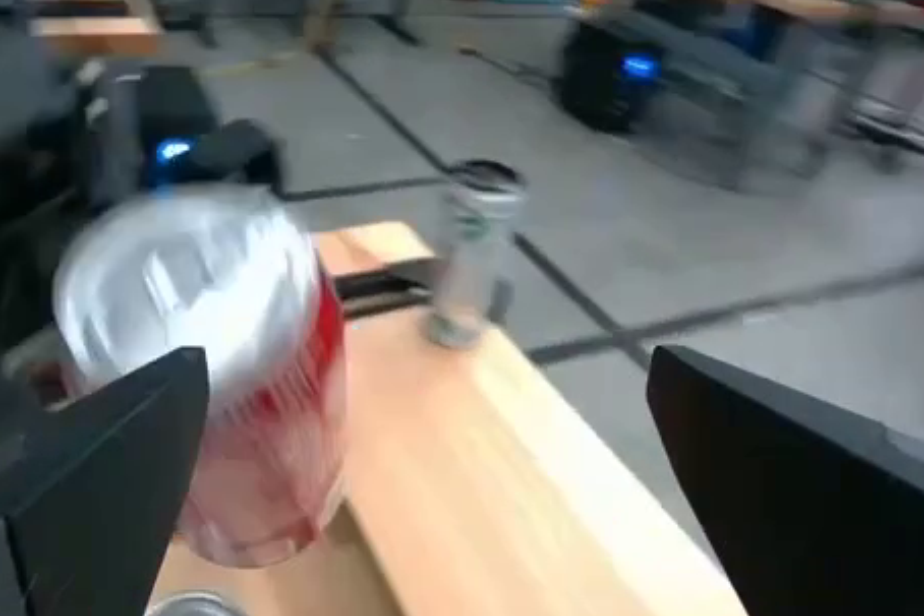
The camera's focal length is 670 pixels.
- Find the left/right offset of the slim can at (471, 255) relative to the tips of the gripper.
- 0.058 m to the right
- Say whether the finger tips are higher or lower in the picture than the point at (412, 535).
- higher
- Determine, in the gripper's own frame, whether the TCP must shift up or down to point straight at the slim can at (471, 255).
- down
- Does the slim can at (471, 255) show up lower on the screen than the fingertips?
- no
